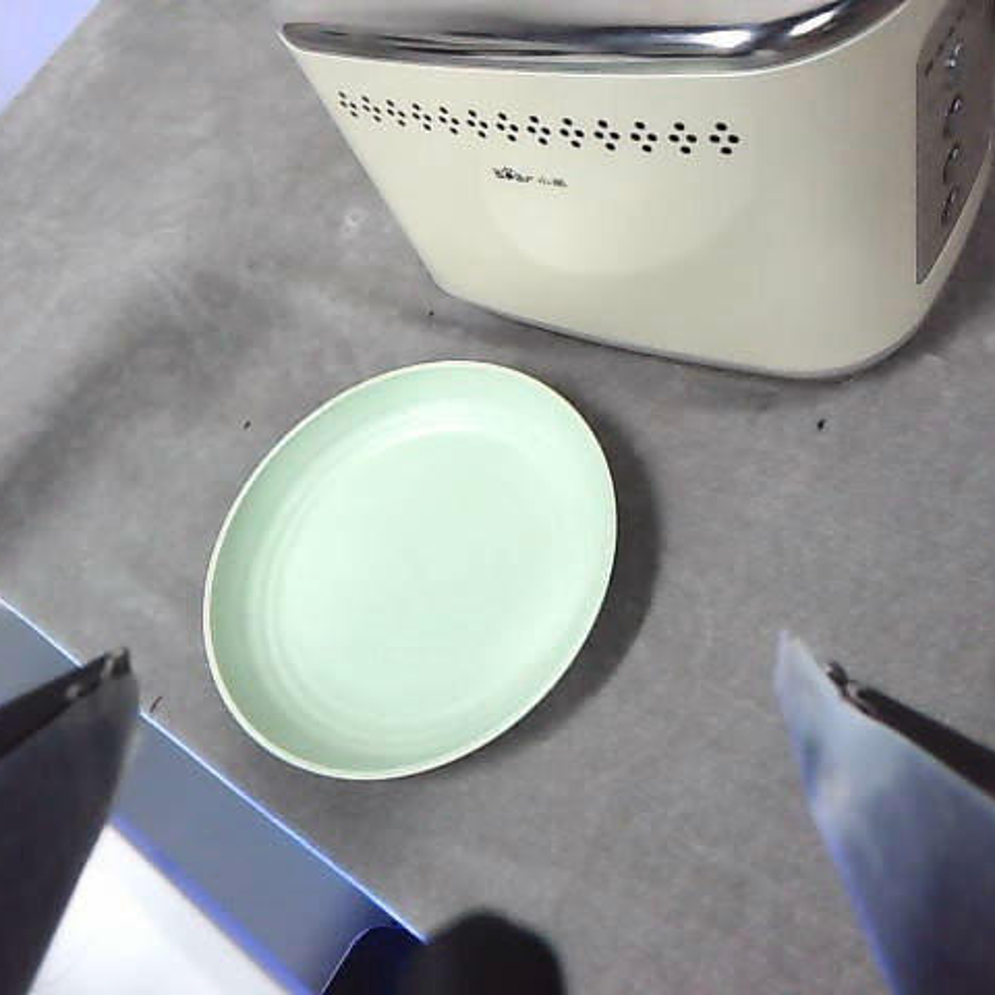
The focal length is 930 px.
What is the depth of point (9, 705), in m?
0.11
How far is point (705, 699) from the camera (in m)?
0.35
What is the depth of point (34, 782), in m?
0.10
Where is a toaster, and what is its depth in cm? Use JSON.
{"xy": [726, 195], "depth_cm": 30.4}
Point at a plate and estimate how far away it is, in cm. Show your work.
Position in the image: (413, 564)
Edge pixels: (249, 731), (572, 409)
Size in the image = sqrt((572 - 249)^2 + (731 - 409)^2) = 456 px
Real size ≈ 19.5 cm
Depth = focal length * real size / size in the image = 930 * 19.5 / 456 = 39.8 cm
